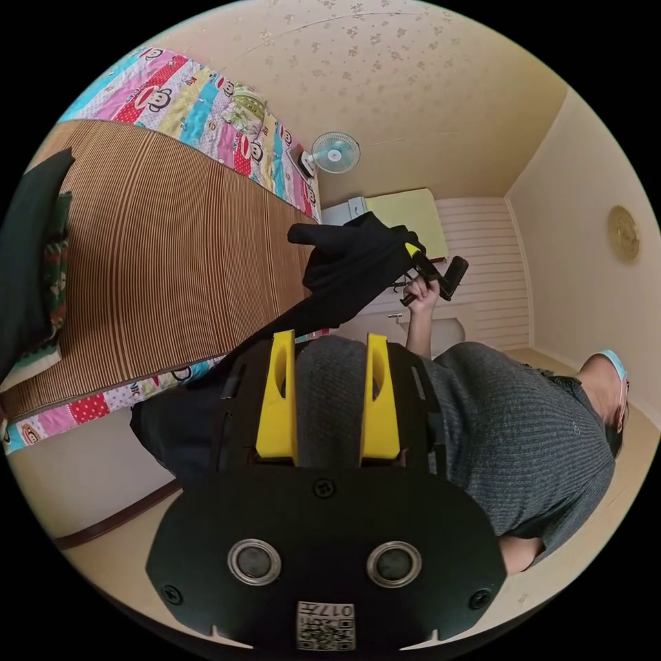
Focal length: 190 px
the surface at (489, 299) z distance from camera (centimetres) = 198.8
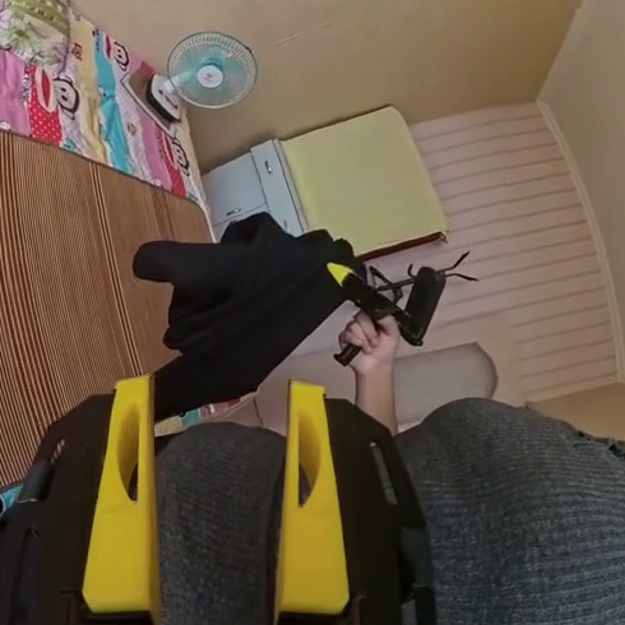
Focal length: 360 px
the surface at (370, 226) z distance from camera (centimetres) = 236.9
